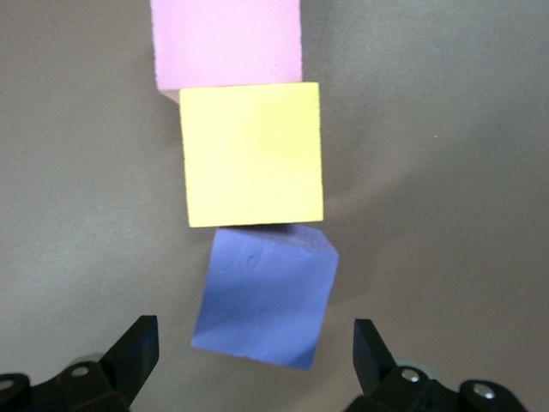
<question>Left or right: which way must the jaws travel to line up with the pink block at pixel (210, 42)? Reply in plain English.</question>
<answer>To grasp the pink block at pixel (210, 42), the jaws have to slide left.</answer>
<question>How should I move — left/right, up/down — so the gripper aims at the purple block at pixel (271, 274)? No need to be exact. Reply in plain English.</question>
<answer>Aligning the claw with the purple block at pixel (271, 274) in the gripper's own frame takes 1 centimetre to the right and 3 centimetres up.</answer>
<question>What is the separation between the fingertips and the yellow block at pixel (252, 136)? No need to be exact. Reply in plain English.</question>
<answer>The distance from the fingertips to the yellow block at pixel (252, 136) is 10 centimetres.</answer>
<question>What's the distance from my viewpoint to the purple block at pixel (271, 274)? No need to be exact. Reply in plain English.</question>
<answer>The purple block at pixel (271, 274) appears at a camera distance of 15 centimetres.</answer>
<question>How far is the pink block at pixel (210, 42) from the tool's pointing line, up or down, in the wrist camera image? No need to be exact. Reply in plain English.</question>
<answer>Seen from the wrist camera, the pink block at pixel (210, 42) sits off the gripper axis vertically, at 13 centimetres up.</answer>
